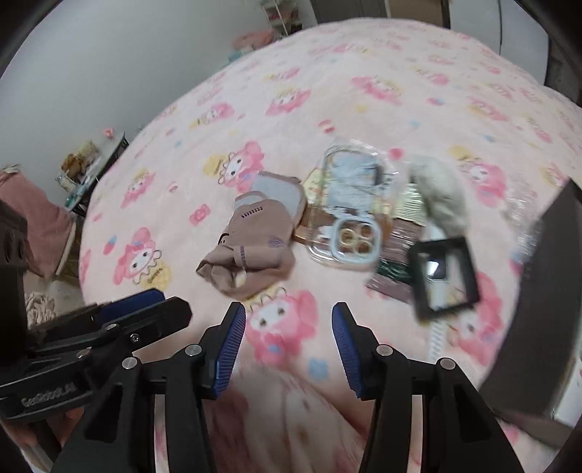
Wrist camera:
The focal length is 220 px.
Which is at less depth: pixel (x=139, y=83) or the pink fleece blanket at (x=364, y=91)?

the pink fleece blanket at (x=364, y=91)

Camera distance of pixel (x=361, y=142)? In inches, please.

about 10.0 in

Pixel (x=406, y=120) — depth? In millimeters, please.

about 251 mm

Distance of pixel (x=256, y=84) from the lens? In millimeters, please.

about 397 mm

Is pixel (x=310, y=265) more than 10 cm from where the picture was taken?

yes

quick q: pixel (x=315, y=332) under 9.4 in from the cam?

yes

